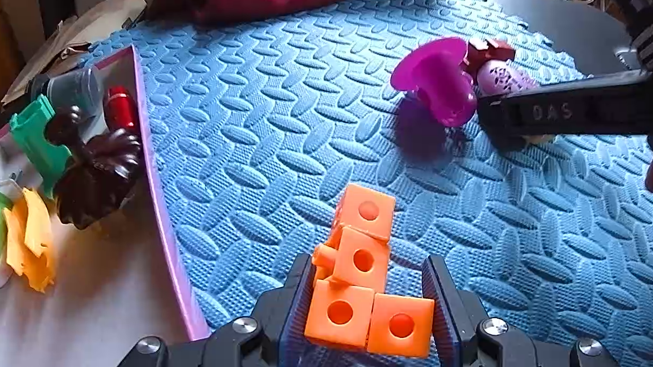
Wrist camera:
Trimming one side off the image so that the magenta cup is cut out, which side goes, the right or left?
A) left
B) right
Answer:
B
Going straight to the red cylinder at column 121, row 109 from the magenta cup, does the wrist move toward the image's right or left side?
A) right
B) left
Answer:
B
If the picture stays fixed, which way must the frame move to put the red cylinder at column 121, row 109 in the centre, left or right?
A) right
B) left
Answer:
B
